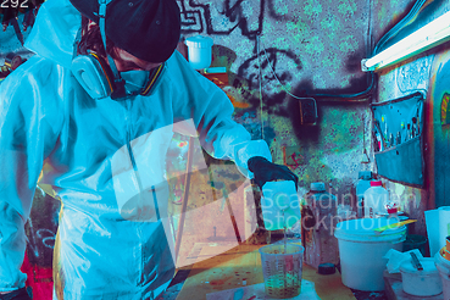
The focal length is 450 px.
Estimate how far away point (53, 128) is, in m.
1.16
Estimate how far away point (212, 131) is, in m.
1.53
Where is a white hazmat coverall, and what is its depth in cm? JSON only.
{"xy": [92, 188], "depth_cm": 123.4}
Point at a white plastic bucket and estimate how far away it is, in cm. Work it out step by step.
Position in the image: (366, 250)
Edge pixels: (354, 288), (377, 218)
Size in pixels = sqrt((377 - 354)^2 + (288 - 218)^2) = 74 px
Actual size ≈ 21.9 cm
Depth = focal length * actual size / size in pixels = 450 * 21.9 / 74 = 133.2 cm
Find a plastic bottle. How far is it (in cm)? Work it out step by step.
Position in the image: (320, 226)
Edge pixels: (317, 267), (318, 182)
Size in pixels = sqrt((318 - 317)^2 + (267 - 182)^2) = 85 px
Actual size ≈ 30.4 cm
Depth = focal length * actual size / size in pixels = 450 * 30.4 / 85 = 160.9 cm
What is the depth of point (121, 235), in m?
1.28
